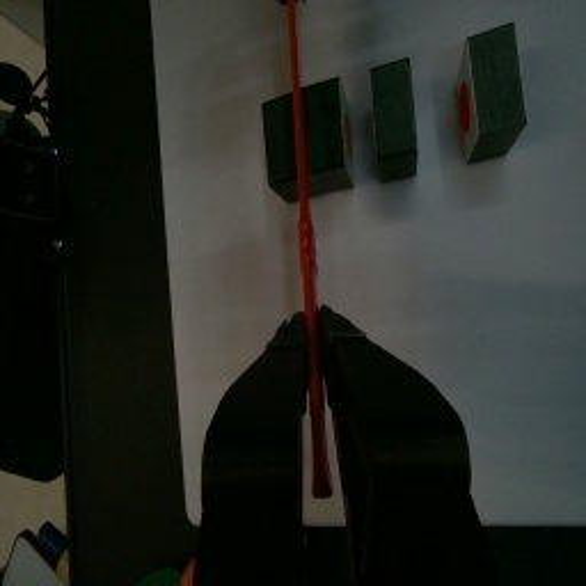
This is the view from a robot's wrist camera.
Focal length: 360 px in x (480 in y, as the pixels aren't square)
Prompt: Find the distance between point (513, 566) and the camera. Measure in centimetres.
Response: Looks like 19.4 centimetres.

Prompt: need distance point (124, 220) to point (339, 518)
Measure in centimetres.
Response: My estimate is 21.9 centimetres.

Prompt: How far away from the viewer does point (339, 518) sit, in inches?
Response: Maybe 8.7 inches.

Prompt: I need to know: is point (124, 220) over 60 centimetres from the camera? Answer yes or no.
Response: no

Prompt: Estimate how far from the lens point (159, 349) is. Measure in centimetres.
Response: 25.9 centimetres or so.

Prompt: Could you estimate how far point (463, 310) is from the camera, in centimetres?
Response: 20.2 centimetres or so.

